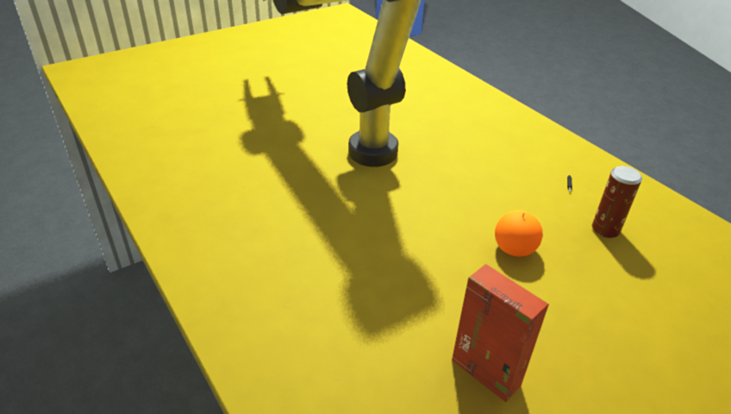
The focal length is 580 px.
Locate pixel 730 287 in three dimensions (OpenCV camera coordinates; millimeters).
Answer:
(633, 140, 1003)

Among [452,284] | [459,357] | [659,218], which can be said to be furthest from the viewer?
[659,218]

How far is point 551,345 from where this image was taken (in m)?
0.90

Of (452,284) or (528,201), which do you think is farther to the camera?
(528,201)

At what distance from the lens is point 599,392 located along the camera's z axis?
32.73 inches

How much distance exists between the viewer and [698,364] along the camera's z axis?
0.88 m

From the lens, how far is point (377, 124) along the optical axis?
1.21 m

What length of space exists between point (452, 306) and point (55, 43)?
4.305 ft

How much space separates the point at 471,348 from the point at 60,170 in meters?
2.31

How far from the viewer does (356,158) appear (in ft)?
4.11

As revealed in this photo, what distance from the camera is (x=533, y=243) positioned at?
3.293ft

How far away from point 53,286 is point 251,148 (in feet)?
3.85

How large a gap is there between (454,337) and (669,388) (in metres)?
0.31

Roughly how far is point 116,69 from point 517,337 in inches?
52.30

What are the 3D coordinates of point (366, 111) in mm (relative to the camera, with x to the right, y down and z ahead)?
(3, -197, 1197)

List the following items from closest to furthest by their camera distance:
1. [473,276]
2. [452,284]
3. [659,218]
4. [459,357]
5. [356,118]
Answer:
[473,276], [459,357], [452,284], [659,218], [356,118]

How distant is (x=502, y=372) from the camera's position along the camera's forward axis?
0.79m

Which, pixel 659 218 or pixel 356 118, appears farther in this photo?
pixel 356 118

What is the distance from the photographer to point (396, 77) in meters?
1.17

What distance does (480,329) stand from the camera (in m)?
0.78

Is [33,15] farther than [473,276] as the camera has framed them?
Yes

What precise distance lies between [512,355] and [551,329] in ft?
0.62

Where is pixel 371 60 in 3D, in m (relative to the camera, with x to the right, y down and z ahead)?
(0.012, -0.280, 1.109)
